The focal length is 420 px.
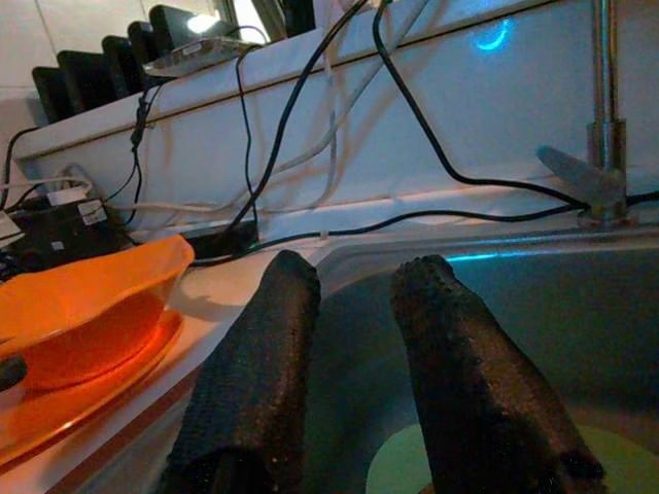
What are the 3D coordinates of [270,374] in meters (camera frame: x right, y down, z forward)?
(-0.009, 0.020, 0.061)

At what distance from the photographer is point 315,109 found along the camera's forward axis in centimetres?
49.4

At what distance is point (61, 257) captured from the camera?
2.031 feet

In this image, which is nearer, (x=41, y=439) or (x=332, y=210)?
(x=41, y=439)

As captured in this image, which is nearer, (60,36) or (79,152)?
(79,152)

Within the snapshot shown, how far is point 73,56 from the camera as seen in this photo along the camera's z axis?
0.698 metres

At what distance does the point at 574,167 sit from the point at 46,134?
2.623 ft

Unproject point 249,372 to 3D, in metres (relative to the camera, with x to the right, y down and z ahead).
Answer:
(-0.012, 0.019, 0.061)

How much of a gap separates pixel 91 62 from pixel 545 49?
28.37 inches

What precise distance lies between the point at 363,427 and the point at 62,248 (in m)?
0.525

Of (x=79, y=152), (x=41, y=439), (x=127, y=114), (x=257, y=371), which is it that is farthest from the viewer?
(x=79, y=152)

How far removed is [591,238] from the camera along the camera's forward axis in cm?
35.9

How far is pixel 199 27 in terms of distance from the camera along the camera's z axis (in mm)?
639

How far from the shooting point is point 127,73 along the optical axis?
0.675 metres

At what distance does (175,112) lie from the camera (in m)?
0.583

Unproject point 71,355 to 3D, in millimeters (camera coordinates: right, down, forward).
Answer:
(-168, 74, 263)

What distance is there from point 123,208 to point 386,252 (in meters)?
0.470

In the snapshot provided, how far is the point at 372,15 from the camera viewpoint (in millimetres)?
411

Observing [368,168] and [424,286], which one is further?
[368,168]

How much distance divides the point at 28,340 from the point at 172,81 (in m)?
0.417

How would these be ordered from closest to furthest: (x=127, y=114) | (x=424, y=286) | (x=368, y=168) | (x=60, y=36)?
(x=424, y=286), (x=368, y=168), (x=127, y=114), (x=60, y=36)

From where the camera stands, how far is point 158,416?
0.764 feet

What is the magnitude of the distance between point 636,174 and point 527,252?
0.466ft
